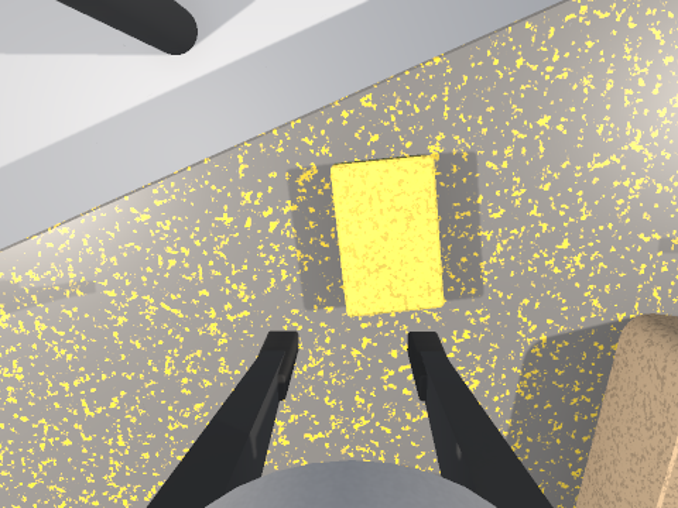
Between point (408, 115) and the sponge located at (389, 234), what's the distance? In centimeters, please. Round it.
The actual distance between point (408, 115) and the sponge located at (389, 234) is close to 9cm.
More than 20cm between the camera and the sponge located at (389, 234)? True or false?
True
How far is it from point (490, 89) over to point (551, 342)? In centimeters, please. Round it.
The segment joining point (490, 89) and point (551, 342) has a length of 19cm.
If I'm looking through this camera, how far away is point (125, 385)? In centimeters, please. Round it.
Point (125, 385) has a depth from the camera of 39cm.
